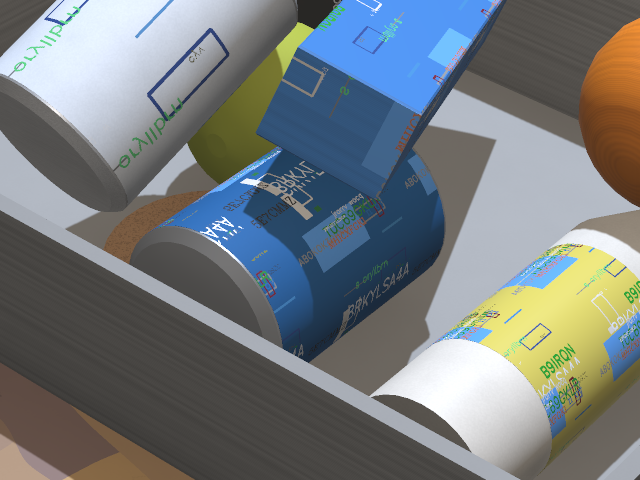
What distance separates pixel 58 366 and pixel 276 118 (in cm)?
12.9

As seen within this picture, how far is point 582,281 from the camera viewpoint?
0.783m

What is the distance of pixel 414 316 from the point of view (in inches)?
33.74

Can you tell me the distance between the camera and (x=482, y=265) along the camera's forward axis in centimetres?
88.6

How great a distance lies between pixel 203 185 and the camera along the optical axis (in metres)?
0.921

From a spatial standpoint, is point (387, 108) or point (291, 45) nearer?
point (387, 108)

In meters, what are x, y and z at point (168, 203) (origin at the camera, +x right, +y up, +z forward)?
(-0.064, 0.015, 0.903)

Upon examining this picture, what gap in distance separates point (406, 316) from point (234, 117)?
0.106 metres

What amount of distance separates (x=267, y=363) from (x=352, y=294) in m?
0.080

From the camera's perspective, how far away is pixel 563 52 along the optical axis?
965 mm

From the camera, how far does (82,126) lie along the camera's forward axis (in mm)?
784

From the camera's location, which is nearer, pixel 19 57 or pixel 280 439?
pixel 280 439

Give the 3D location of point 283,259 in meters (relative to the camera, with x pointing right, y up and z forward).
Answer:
(-0.013, -0.007, 0.767)

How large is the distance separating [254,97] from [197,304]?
144 millimetres

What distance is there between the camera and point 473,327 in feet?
2.501

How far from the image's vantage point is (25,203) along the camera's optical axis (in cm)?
90.4

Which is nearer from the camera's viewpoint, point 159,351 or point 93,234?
point 159,351
